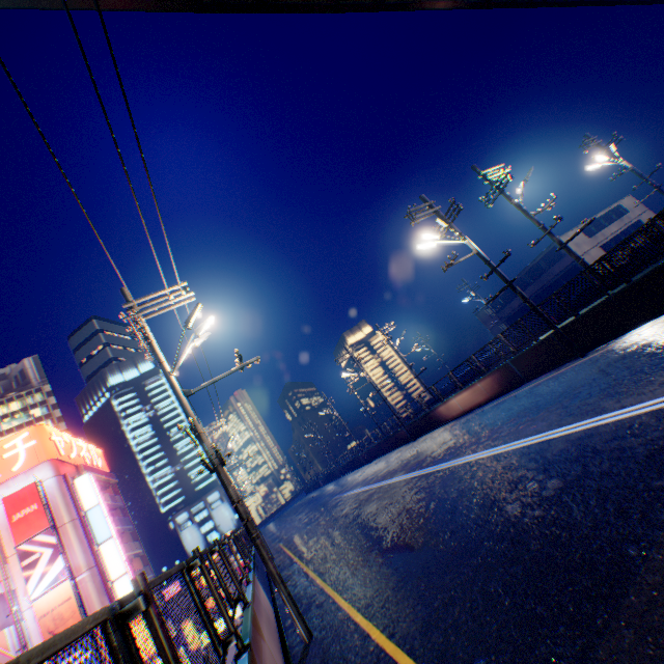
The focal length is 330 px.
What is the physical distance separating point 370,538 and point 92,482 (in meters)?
35.1

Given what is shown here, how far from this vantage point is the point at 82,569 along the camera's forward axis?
1129 inches

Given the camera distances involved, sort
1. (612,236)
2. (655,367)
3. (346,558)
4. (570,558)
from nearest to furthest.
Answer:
(570,558) → (655,367) → (346,558) → (612,236)

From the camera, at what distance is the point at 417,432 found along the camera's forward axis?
27.0 m

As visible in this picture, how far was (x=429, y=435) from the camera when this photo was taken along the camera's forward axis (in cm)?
2378

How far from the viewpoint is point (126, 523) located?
40.8 metres

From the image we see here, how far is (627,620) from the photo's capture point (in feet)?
9.34

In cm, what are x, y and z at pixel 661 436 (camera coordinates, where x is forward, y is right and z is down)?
(490, 486, 154)

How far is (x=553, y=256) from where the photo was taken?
38906 millimetres

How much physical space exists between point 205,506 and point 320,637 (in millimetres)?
84516

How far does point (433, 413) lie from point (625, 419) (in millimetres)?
18506

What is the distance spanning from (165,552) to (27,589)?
2098 inches

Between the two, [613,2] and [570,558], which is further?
[613,2]

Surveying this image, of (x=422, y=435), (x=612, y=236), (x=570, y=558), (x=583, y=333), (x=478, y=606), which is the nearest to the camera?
(x=570, y=558)

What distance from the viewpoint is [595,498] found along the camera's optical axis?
15.2ft

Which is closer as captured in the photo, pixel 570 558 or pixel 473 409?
pixel 570 558

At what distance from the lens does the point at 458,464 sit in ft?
36.8

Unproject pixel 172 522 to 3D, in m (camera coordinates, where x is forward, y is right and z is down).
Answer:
(75.00, -35.98, 43.01)

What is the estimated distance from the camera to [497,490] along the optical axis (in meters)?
7.12

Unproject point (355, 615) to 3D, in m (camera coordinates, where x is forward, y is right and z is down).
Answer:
(6.33, 0.44, 5.41)

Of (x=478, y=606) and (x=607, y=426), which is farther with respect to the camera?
(x=607, y=426)

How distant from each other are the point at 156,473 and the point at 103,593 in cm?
5626

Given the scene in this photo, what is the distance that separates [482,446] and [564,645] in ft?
28.4
